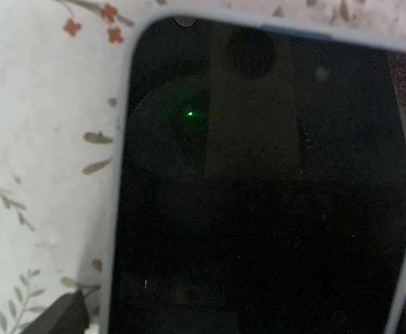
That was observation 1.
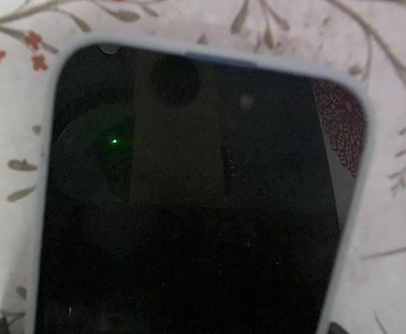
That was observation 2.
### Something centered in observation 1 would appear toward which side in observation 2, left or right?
Left.

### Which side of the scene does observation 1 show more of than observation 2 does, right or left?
Left.

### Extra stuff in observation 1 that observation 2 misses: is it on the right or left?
Left.

